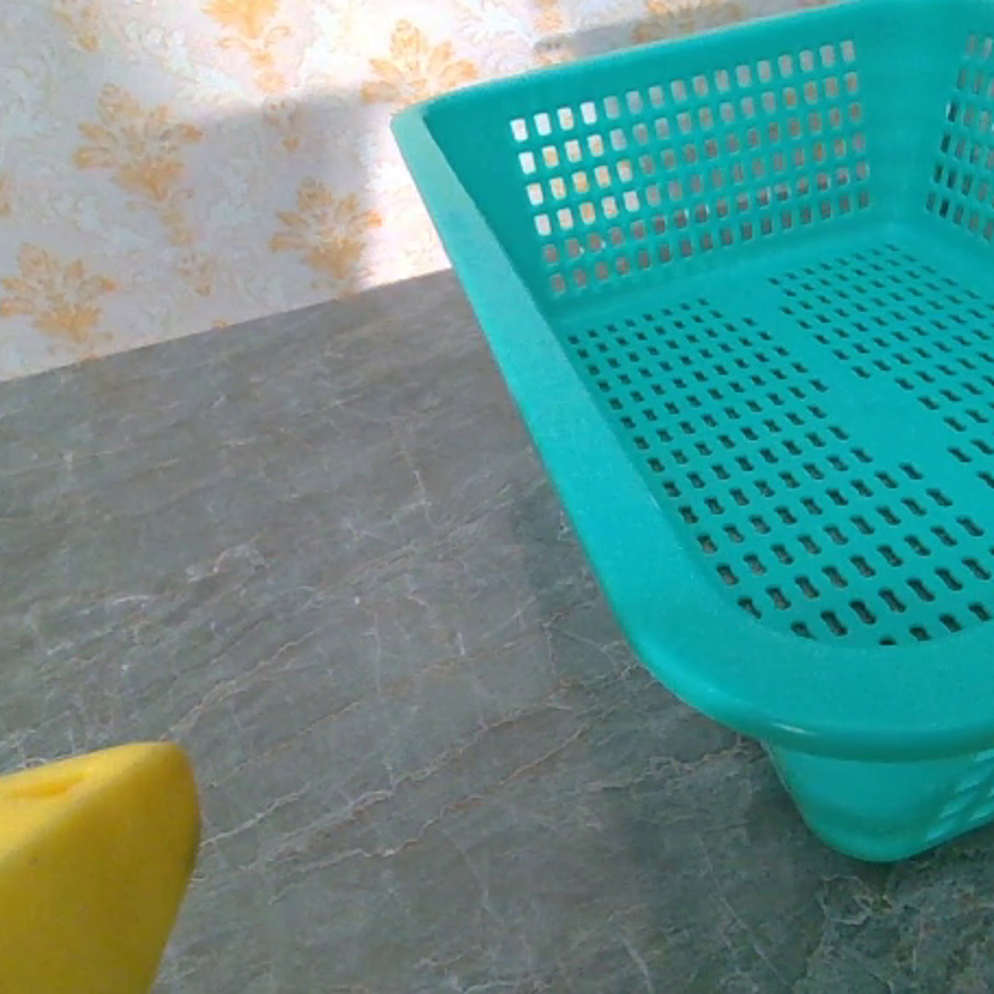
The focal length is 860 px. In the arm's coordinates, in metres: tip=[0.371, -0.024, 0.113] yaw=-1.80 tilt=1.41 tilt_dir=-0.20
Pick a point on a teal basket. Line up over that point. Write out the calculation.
Teal basket: at (635, 604)
Going straight down, the gripper lands: below the image
Offset right in the image ≈ 0.002 m
Offset up in the image ≈ 0.024 m
Image right, in the arm's axes = (cos(yaw), sin(yaw)) = (cos(-1.80), sin(-1.80)) = (-0.227, -0.974)
Image up, in the arm's axes = (-sin(yaw), cos(yaw)) = (0.974, -0.227)
Move = offset right × image right + offset up × image up = 0.002 × (-0.227, -0.974) + 0.024 × (0.974, -0.227) = (0.023, -0.007) m
Goal = tip + move = (0.371, -0.024) + (0.023, -0.007) = (0.394, -0.031) m
Length of the move = √(0.023² + (-0.007)²) = 0.024 m
Lined up to begin with (within 0.02 m)? 0.024 ≥ 0.02, so no
